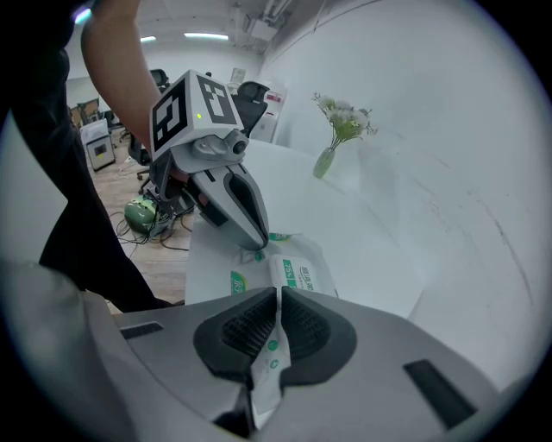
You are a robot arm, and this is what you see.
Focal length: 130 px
how far away is point <301, 198> from the camera in this shot
a) 27.7 inches b) 15.1 inches
Answer: b) 15.1 inches
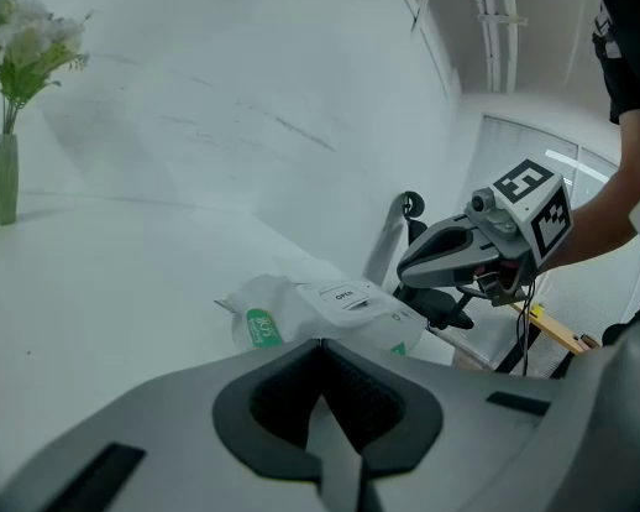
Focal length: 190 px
how far away is point <424, 181> from the camera in this shot
a) 186.0 inches b) 61.5 inches c) 88.9 inches d) 128.6 inches
Answer: b) 61.5 inches
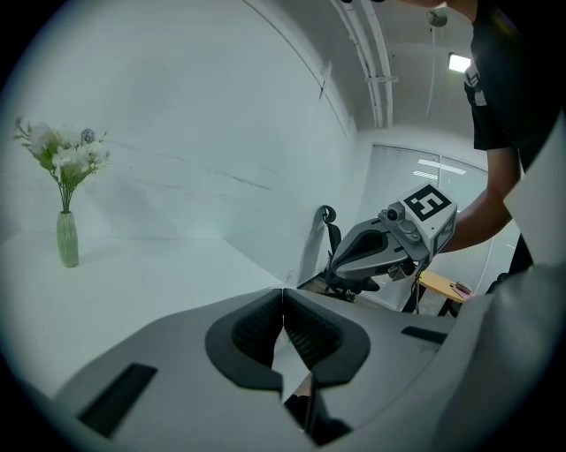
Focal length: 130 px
how far away is point <317, 279> from the camera in this shot
a) 152.2 inches b) 88.5 inches
Answer: b) 88.5 inches
